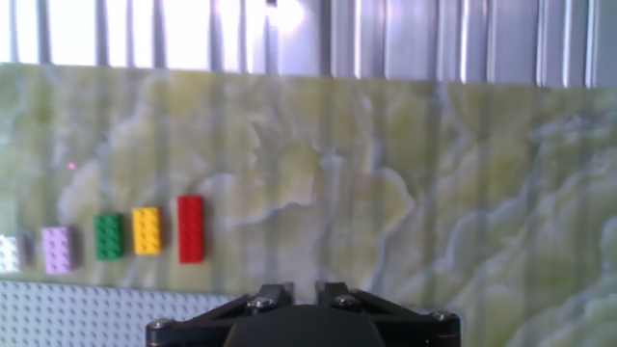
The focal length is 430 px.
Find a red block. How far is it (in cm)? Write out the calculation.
Pixel: (189, 202)
Edges: (190, 196), (191, 262)
Apparent span = √((191 - 190)² + (262 - 196)²) = 66 px
True span ≈ 4.8 cm
Depth = focal length × true span / apparent span = 430 × 4.8 / 66 = 31.3 cm
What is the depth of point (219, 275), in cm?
32.4
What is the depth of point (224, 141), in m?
0.324
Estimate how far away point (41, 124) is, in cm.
31.8
